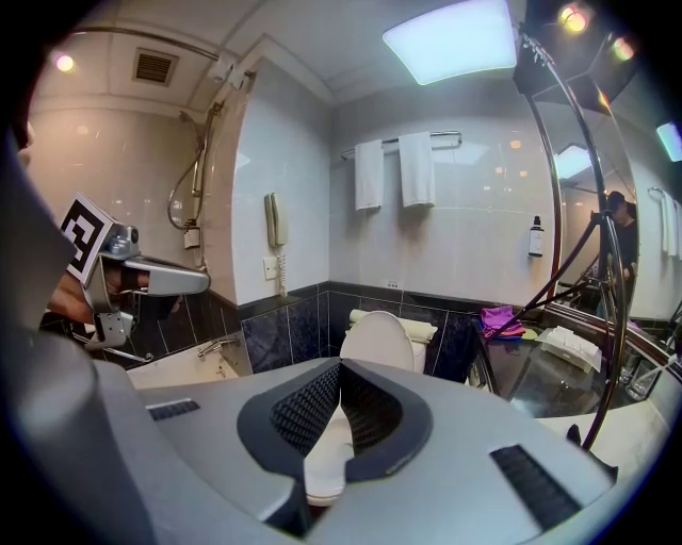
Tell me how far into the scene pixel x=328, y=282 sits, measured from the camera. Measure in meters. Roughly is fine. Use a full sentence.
The camera is separated from pixel x=328, y=282 by 1.01 m.
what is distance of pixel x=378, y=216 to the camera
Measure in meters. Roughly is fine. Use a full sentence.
The distance from the camera to pixel x=378, y=216 is 0.78 m.
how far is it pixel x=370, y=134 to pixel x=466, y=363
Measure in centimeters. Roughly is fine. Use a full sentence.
Going straight from pixel x=370, y=134 to pixel x=466, y=363 covers 131 cm.
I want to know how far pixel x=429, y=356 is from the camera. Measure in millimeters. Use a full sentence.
In camera coordinates, pixel x=429, y=356 has a depth of 744 mm.
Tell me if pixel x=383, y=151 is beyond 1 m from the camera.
No.
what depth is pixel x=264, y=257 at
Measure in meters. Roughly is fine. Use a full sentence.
Measured from the camera, pixel x=264, y=257 is 0.62 m away.
